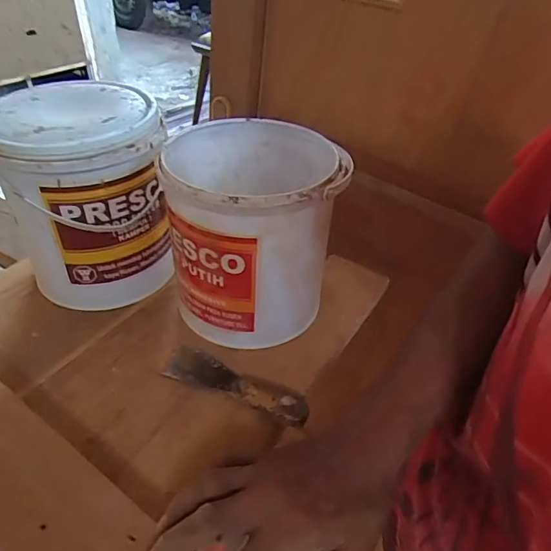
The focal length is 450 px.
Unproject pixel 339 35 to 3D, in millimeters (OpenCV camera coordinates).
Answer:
(91, -340, 641)

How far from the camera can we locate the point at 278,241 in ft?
1.358

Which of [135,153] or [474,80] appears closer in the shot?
[135,153]

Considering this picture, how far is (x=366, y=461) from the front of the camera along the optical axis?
31.8cm

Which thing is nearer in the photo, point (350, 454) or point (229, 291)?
point (350, 454)

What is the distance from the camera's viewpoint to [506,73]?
57.2cm

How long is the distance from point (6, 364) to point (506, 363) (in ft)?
1.521

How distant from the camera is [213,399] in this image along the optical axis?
1.453 feet

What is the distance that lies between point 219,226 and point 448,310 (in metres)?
0.207

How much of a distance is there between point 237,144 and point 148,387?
0.283 m

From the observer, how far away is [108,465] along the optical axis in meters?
0.393

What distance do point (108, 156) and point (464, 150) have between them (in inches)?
18.75

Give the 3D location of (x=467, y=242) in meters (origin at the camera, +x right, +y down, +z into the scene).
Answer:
(0.294, -0.050, 0.692)

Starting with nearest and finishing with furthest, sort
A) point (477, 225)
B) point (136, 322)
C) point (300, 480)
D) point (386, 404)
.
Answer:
point (300, 480) → point (386, 404) → point (136, 322) → point (477, 225)

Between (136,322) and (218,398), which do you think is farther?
(136,322)

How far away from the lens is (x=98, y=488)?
0.342m

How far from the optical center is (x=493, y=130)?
24.32 inches

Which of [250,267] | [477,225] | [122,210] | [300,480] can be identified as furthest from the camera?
[477,225]

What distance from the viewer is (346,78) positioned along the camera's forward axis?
61.7 centimetres

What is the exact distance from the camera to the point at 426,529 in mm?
387

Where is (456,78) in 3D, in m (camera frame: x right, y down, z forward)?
(0.228, -0.248, 0.569)

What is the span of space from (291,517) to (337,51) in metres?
0.622

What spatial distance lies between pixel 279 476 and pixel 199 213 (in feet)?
0.722
